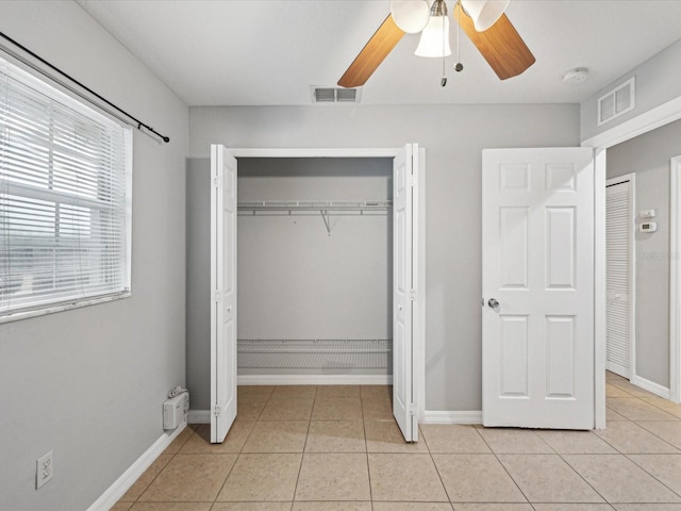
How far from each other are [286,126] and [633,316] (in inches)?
150

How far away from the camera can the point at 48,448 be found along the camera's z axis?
5.51ft

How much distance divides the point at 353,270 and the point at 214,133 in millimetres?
1838

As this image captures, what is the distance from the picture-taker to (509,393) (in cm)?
302

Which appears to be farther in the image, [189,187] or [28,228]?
[189,187]

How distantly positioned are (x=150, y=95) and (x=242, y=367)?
2667mm

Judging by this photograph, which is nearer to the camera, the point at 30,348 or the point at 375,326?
the point at 30,348

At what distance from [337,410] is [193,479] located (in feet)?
4.38

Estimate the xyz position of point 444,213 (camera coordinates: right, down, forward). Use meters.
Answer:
(0.82, -0.33, 3.16)

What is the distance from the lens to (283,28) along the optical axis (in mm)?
2111

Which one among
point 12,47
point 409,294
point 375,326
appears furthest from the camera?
point 375,326

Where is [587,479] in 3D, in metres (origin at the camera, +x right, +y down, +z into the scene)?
(1.45, 1.32, 2.34)

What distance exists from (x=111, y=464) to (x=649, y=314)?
4.53 meters

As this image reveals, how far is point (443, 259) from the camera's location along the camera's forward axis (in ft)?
10.4

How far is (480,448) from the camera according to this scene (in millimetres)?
2730

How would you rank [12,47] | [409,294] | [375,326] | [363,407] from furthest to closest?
[375,326] → [363,407] → [409,294] → [12,47]

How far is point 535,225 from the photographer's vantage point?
2.97m

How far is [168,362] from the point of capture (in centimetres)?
285

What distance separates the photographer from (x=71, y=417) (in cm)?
183

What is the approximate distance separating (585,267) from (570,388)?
0.90m

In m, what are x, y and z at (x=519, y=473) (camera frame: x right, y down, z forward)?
(1.09, 1.32, 2.41)

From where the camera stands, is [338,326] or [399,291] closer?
[399,291]

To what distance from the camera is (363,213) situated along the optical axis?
404 cm
